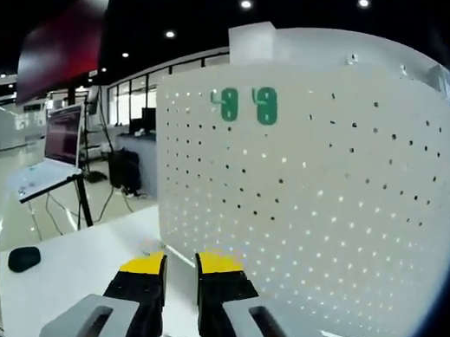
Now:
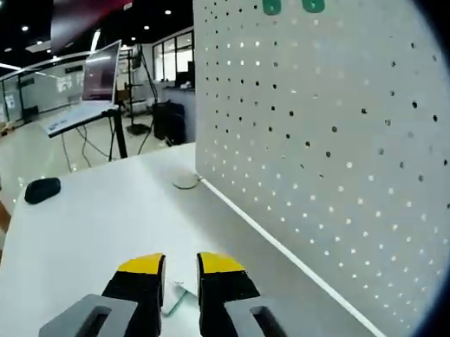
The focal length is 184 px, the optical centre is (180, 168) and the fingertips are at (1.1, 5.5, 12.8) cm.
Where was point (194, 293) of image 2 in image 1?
out of view
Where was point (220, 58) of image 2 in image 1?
[180, 139]
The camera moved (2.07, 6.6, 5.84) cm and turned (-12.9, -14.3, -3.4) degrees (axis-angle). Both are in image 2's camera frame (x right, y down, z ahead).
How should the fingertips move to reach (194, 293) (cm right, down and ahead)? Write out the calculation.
In image 1: out of view, so can't triangulate
Depth ≈ 17.0 cm
Right of the camera ≈ 1.5 cm
Down from the camera ≈ 14.1 cm
From the fingertips = (right, down, depth) - fingertips = (1.5, 14.1, 17.0) - (1.1, 5.5, 12.8) = (0.4, 8.6, 4.2) cm
Between the fingers? no
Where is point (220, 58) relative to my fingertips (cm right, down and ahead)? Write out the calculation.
In image 1: (180, 139)
Lens distortion: too large to triangulate
Depth ≈ 22.8 cm
Right of the camera ≈ 5.8 cm
Down from the camera ≈ -16.0 cm
From the fingertips = (right, down, depth) - fingertips = (5.8, -16.0, 22.8) - (1.1, 5.5, 12.8) = (4.7, -21.5, 10.0) cm
Between the fingers? no
